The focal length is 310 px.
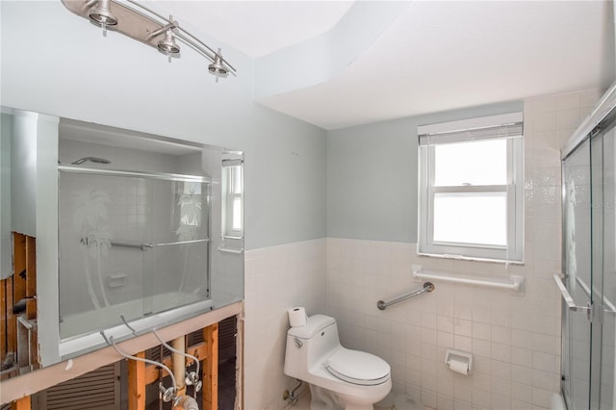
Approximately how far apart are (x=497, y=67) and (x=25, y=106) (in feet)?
6.47

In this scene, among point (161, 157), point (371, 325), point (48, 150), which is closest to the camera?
point (48, 150)

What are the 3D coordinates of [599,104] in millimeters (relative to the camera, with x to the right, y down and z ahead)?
(996, -344, 1069)

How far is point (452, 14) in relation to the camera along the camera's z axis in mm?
1127

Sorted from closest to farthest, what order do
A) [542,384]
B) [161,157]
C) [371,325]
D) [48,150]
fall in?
[48,150] < [161,157] < [542,384] < [371,325]

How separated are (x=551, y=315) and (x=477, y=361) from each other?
0.55m

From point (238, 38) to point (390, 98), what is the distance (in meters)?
0.97

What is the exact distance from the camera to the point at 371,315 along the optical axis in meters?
2.51

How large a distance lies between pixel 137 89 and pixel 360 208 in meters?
1.77

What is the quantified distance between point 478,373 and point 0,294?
8.36 feet

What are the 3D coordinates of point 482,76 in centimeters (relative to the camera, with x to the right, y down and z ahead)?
(91, -67, 162)

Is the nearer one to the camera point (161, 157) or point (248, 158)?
point (161, 157)

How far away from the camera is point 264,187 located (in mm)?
2113

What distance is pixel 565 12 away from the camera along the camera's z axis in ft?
3.61

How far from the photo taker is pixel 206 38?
168 centimetres

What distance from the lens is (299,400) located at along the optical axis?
7.75 feet

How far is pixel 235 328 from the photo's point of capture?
187cm

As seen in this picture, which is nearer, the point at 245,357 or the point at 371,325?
the point at 245,357

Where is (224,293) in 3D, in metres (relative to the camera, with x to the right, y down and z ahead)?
(-0.48, 0.51, 1.80)

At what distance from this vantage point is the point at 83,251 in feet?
4.03

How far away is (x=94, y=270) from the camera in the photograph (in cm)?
127

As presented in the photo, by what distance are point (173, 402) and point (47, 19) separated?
5.48ft

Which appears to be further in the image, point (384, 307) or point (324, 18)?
point (384, 307)
